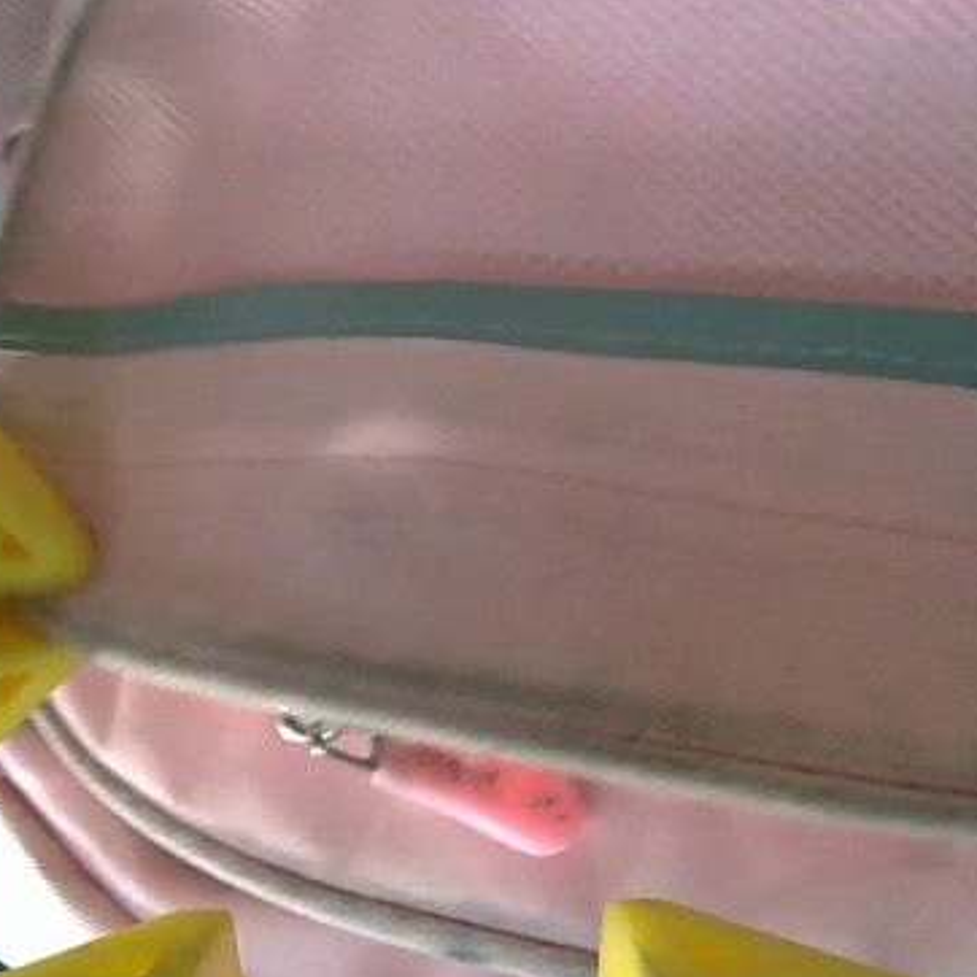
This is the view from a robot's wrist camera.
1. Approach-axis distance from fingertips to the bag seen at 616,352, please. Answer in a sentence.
The remaining forward travel before the fingers are even with the bag seen at 616,352 is 2.7 in.
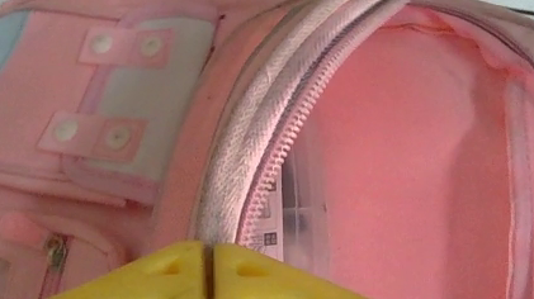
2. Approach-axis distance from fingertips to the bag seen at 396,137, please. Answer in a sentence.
The remaining forward travel before the fingers are even with the bag seen at 396,137 is 4.8 in.
